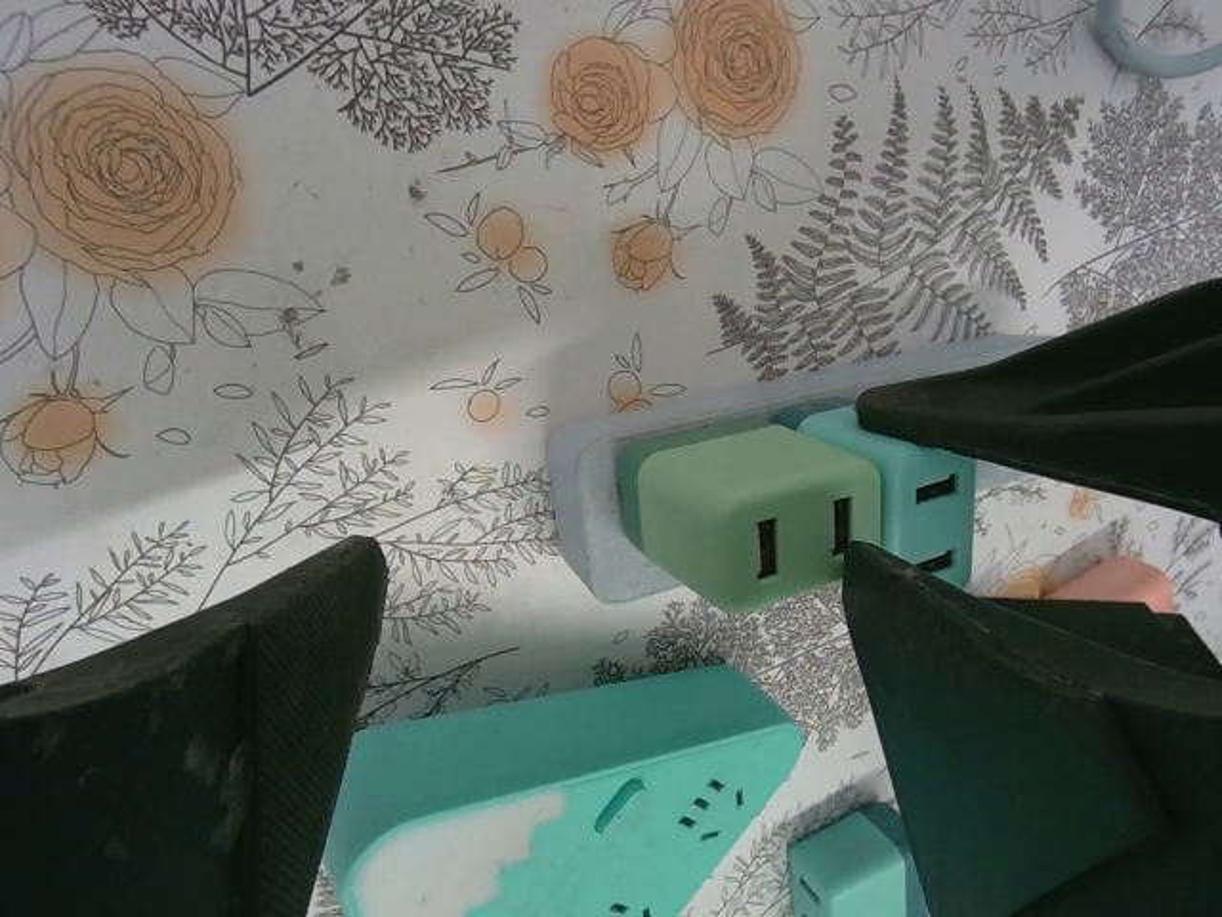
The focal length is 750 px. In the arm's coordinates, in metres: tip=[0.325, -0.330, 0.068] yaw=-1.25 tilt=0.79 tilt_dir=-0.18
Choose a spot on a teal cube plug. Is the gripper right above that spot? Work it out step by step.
Teal cube plug: pixel (900, 503)
Where the gripper would land: (519, 494)
Gap right in the picture: about 0.058 m
Gap up in the picture: about 0.008 m
Picture right, in the arm's axes = (cos(yaw), sin(yaw)) = (cos(-1.25), sin(-1.25)) = (0.315, -0.949)
Picture up, in the arm's axes = (-sin(yaw), cos(yaw)) = (0.949, 0.315)
Move = gap right * picture right + gap up * picture up = 0.058 * (0.315, -0.949) + 0.008 * (0.949, 0.315) = (0.026, -0.053) m
New position = tip + move = (0.325, -0.330) + (0.026, -0.053) = (0.351, -0.383) m
Distance to move = sqrt(0.026^2 + (-0.053)^2) = 0.059 m
Lined up (within 0.02 m)? 0.059 >= 0.02, so no
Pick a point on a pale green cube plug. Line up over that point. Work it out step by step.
Pale green cube plug: pixel (753, 537)
Where the gripper would land: (519, 494)
Gap right in the picture: about 0.022 m
Gap up in the picture: about 0.005 m (measured in the arm's xy plane; from this camera angle, the point appears below the landing spot)
Picture right, in the arm's axes = (cos(yaw), sin(yaw)) = (cos(-1.25), sin(-1.25)) = (0.315, -0.949)
Picture up, in the arm's axes = (-sin(yaw), cos(yaw)) = (0.949, 0.315)
Move = gap right * picture right + gap up * picture up = 0.022 * (0.315, -0.949) + 0.005 * (0.949, 0.315) = (0.012, -0.019) m
New position = tip + move = (0.325, -0.330) + (0.012, -0.019) = (0.337, -0.349) m
Distance to move = sqrt(0.012^2 + (-0.019)^2) = 0.022 m
Lined up to begin with (within 0.02 m)? 0.022 >= 0.02, so no
